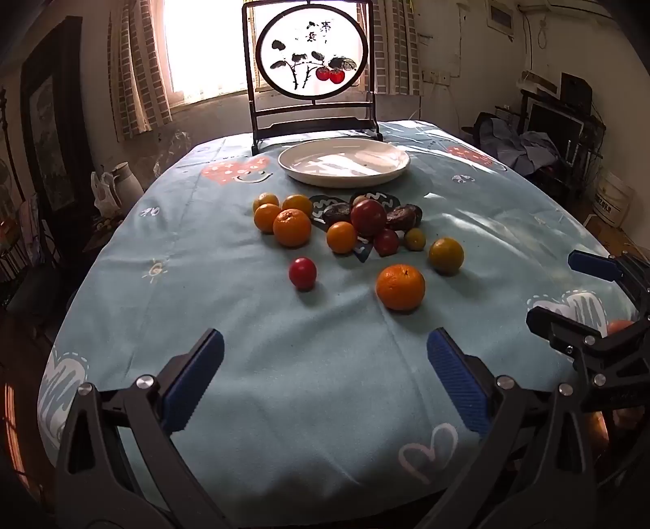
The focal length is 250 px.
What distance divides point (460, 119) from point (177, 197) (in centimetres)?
156.9

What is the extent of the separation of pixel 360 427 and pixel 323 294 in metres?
0.13

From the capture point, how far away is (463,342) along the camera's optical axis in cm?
18.1

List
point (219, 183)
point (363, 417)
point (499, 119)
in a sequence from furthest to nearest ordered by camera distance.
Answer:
point (499, 119), point (219, 183), point (363, 417)

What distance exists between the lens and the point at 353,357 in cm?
18.4

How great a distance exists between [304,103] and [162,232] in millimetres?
1096

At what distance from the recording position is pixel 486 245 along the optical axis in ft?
0.91

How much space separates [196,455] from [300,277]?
181mm

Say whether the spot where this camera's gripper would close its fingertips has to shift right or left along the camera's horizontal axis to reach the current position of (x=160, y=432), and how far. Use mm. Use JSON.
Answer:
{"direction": "left", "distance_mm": 43}

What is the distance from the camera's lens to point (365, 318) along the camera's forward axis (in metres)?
0.21

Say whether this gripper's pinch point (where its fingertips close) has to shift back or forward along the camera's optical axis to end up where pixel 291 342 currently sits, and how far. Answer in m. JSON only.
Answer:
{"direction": "forward", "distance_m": 0.068}

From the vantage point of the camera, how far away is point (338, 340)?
19.8 centimetres

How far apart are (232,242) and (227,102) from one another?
1122mm

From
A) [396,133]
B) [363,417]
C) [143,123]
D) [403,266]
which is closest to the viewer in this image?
[363,417]

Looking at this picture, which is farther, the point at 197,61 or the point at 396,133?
the point at 197,61

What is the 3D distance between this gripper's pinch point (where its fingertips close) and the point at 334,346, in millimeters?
73

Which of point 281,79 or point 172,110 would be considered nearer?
point 281,79

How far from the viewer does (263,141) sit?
2.240 ft

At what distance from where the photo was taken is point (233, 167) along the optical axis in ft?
1.67

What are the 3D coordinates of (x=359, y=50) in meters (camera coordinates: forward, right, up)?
(0.494, 0.092, 0.556)

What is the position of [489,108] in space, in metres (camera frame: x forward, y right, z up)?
(1.139, 1.068, 0.969)

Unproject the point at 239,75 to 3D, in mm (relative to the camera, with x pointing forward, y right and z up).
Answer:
(952, -431, 910)

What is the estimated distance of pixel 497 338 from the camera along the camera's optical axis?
175 mm

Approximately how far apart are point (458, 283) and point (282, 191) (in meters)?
0.31

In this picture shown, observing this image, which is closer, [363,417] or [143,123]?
[363,417]

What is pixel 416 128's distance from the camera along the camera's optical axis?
73.8 cm

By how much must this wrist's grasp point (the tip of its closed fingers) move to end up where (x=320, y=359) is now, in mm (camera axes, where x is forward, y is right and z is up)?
(53, -3, -44)
